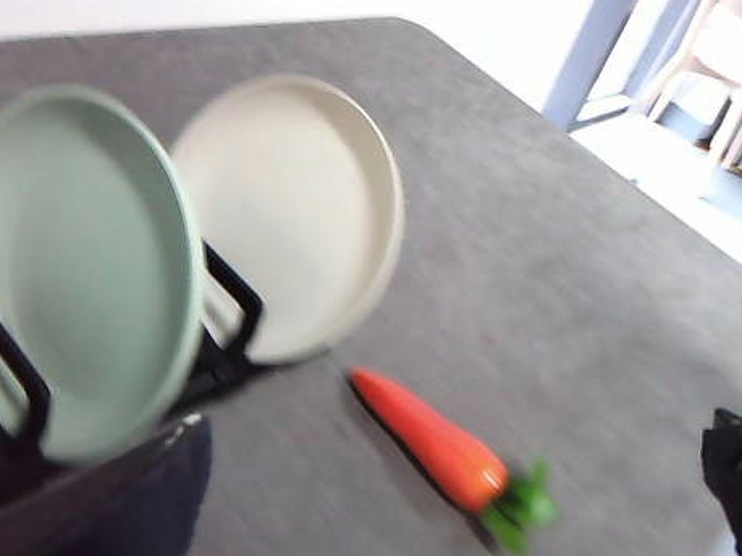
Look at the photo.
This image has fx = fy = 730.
In image coordinates, the gripper lies on the following side of the plate at (73, 231): right.
Which way the carrot moves to reach the plate at (73, 231), left or right in the image: left.
Vertical direction of the plate at (73, 231) from the carrot in the frame: up
